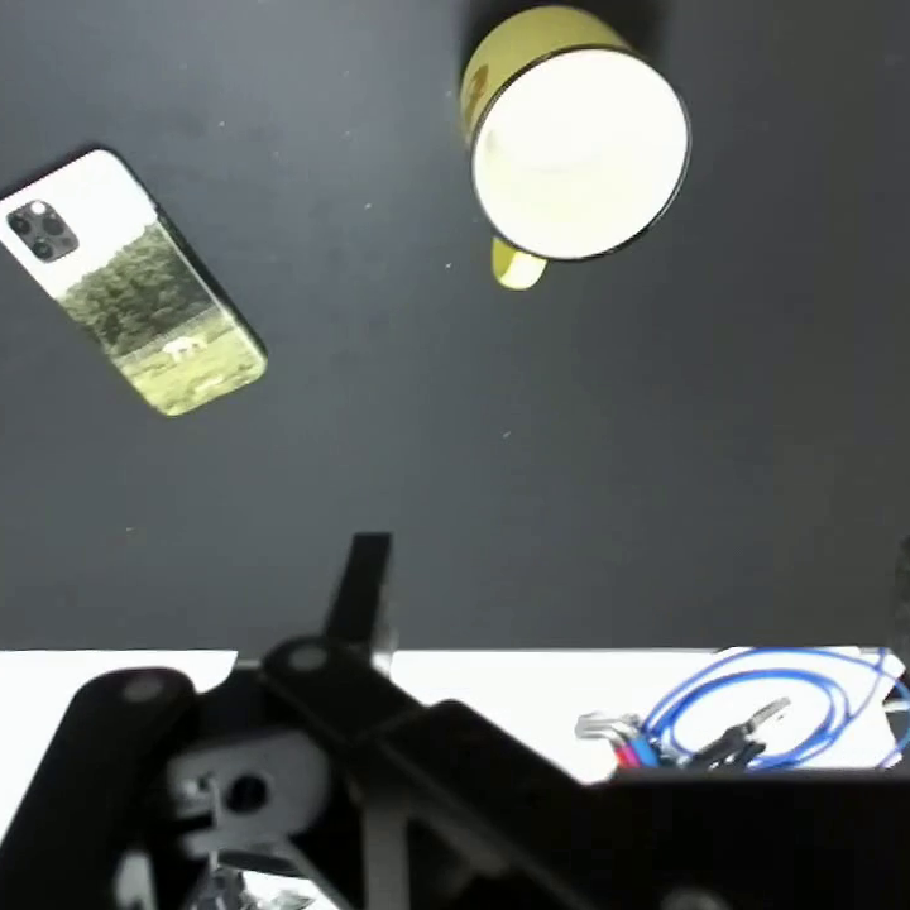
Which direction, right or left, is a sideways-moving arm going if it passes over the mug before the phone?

Left

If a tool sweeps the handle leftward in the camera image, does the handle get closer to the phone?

Yes

